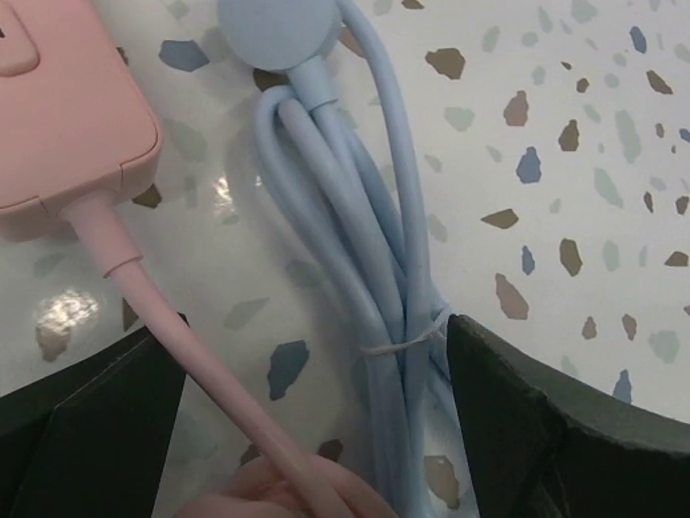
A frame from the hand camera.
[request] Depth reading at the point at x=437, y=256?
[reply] Estimated at 19.5 centimeters.
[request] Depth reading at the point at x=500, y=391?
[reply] Estimated at 10.1 centimeters.
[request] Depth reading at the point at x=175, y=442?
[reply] Estimated at 14.8 centimeters.
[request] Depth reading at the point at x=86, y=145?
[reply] Estimated at 11.4 centimeters.
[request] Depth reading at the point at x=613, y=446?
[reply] Estimated at 6.2 centimeters.
